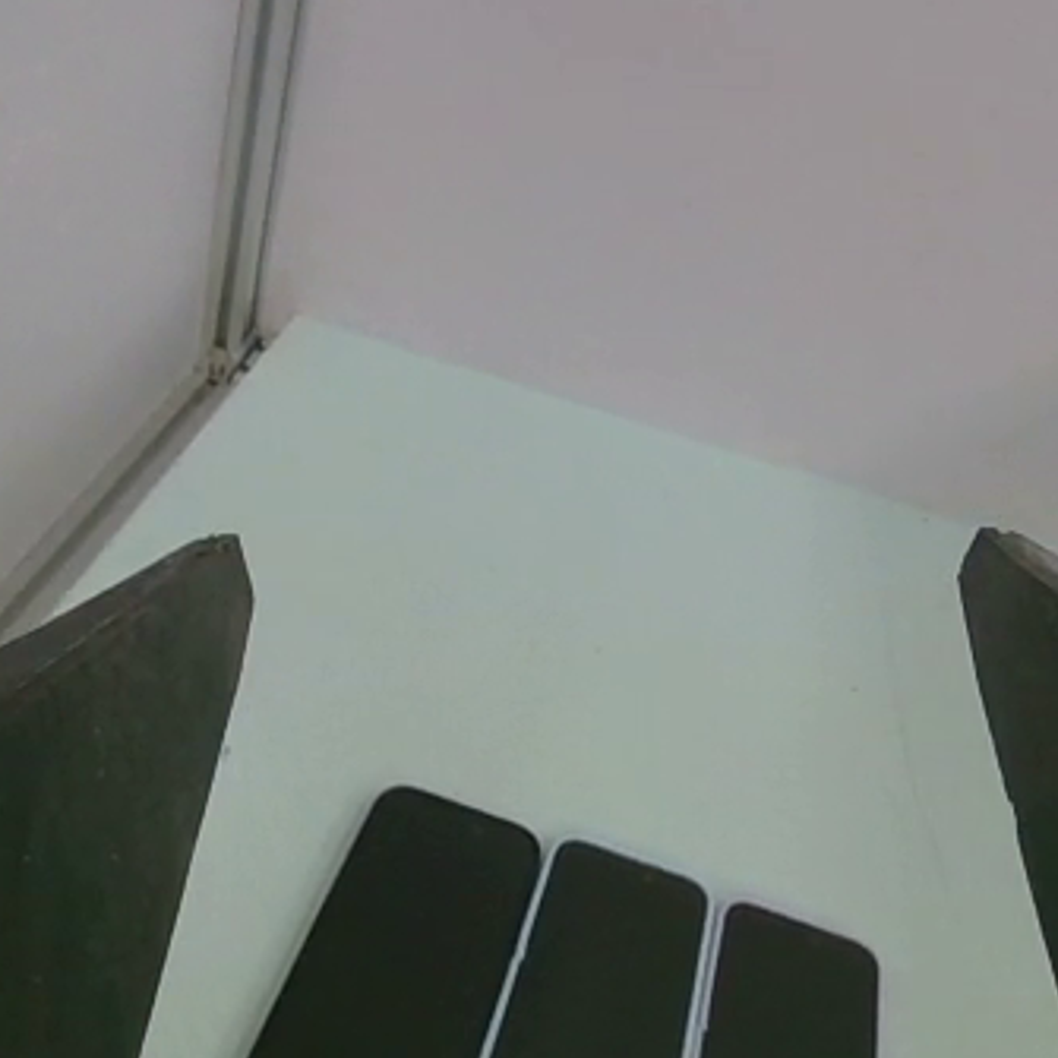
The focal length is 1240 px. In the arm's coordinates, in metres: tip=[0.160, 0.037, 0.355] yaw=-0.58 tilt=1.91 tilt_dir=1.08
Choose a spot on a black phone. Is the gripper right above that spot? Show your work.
Black phone: at (367, 1053)
Where the gripper would land: below the picture
Gap right in the picture ≈ -0.002 m
Gap up in the picture ≈ 0.136 m
Picture right, in the arm's axes = (cos(yaw), sin(yaw)) = (cos(-0.58), sin(-0.58)) = (0.836, -0.548)
Picture up, in the arm's axes = (-sin(yaw), cos(yaw)) = (0.548, 0.836)
Move = gap right · picture right + gap up · picture up = -0.002 · (0.836, -0.548) + 0.136 · (0.548, 0.836) = (0.073, 0.115) m
Target = tip + move = (0.160, 0.037) + (0.073, 0.115) = (0.233, 0.152) m
Distance to move = √(0.073² + 0.115²) = 0.136 m
Lined up (within 0.02 m)? 0.136 ≥ 0.02, so no
